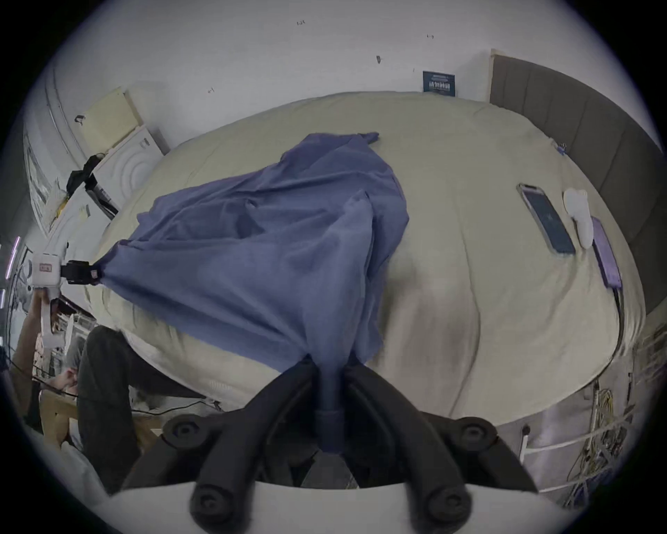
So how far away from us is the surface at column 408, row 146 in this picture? Approximately 308 mm
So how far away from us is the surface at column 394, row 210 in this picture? Approximately 225 mm
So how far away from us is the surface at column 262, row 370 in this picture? Approximately 165 mm
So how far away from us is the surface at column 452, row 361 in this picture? Approximately 141 mm
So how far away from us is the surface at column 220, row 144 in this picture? Approximately 567 mm
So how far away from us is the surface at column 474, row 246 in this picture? Approximately 189 mm
